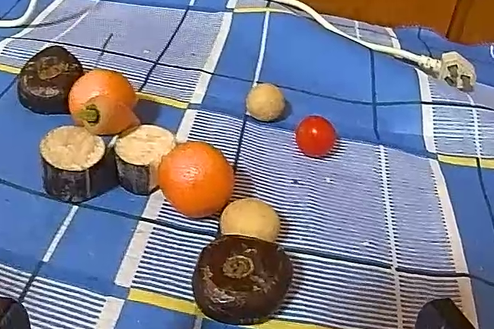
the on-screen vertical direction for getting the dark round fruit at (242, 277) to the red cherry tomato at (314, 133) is up
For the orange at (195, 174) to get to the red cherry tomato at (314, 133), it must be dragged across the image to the right.
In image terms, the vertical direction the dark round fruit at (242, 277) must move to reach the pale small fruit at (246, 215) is up.
